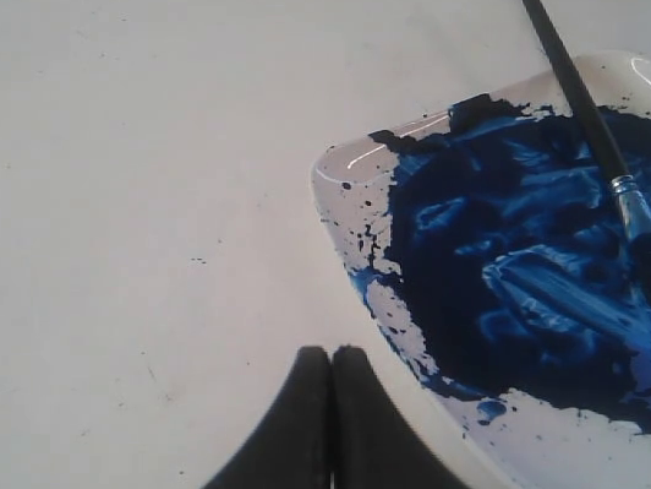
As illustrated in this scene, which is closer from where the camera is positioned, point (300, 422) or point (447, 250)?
point (300, 422)

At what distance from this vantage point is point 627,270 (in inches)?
10.25

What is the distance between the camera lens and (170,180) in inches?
13.33

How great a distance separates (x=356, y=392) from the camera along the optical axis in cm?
9.6

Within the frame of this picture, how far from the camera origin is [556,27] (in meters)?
0.424

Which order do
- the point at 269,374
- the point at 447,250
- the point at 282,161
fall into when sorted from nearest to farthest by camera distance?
the point at 269,374
the point at 447,250
the point at 282,161

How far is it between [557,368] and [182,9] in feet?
1.384

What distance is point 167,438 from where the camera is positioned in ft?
0.752

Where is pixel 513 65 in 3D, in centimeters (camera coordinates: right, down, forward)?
(12.3, -11.7, 39.3)

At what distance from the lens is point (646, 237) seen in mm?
266

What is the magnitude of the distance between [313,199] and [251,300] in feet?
0.195

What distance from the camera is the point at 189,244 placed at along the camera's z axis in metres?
0.300

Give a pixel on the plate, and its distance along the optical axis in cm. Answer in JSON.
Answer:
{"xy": [581, 471], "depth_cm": 20.4}

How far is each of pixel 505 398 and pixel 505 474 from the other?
29 millimetres

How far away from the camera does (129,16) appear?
0.504 metres

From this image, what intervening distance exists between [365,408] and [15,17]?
0.560 m

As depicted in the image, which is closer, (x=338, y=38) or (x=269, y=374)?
(x=269, y=374)

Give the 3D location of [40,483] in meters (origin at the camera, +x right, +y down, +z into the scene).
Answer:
(-0.103, 0.086, 0.221)
